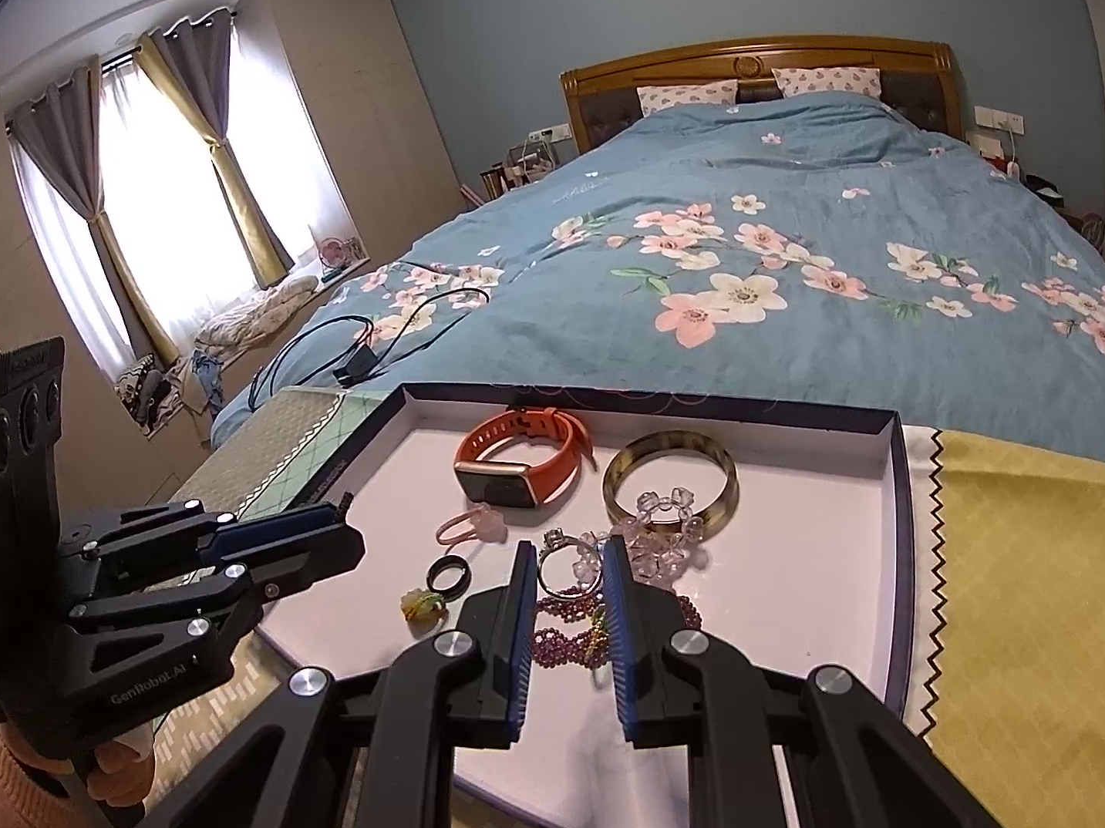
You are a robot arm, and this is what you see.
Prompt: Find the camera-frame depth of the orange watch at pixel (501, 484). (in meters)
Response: 0.227

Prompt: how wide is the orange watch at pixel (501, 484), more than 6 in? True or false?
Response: False.

